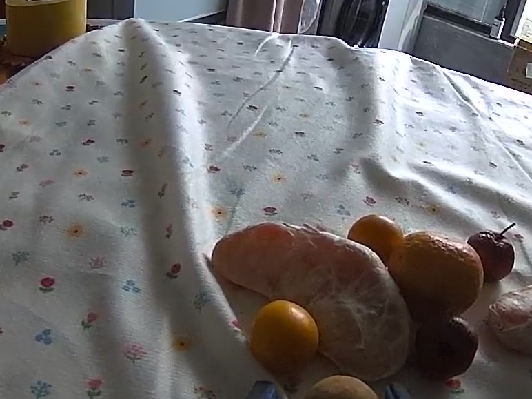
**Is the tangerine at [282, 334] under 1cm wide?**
no

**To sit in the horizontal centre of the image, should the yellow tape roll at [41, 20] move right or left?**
right

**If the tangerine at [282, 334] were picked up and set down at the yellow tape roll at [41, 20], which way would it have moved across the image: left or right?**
left

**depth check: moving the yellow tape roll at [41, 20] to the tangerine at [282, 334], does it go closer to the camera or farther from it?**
closer

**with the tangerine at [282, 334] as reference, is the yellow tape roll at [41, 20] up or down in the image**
up

